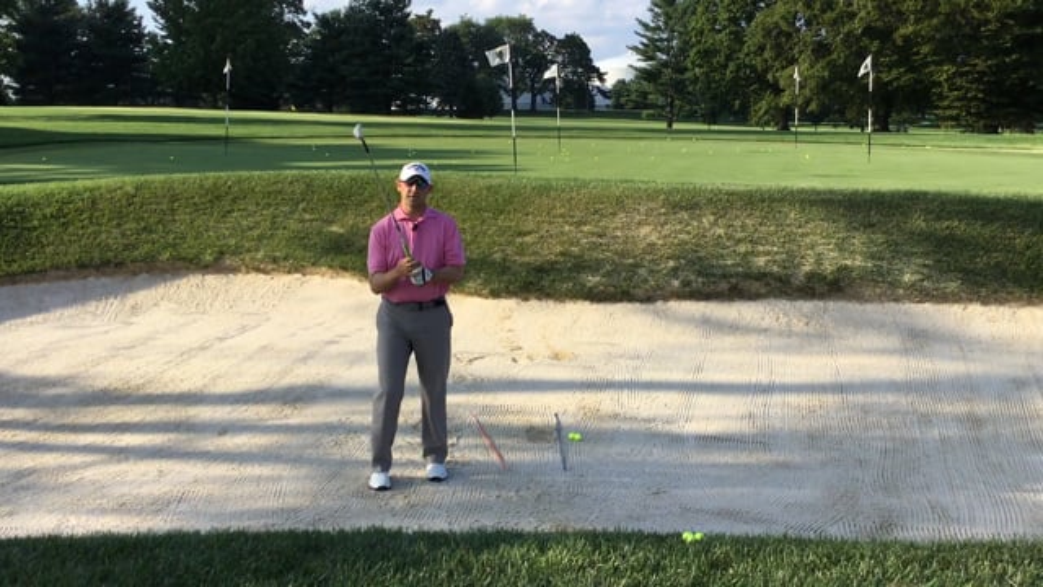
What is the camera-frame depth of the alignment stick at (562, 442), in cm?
562.3
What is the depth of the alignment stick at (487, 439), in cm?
573.0
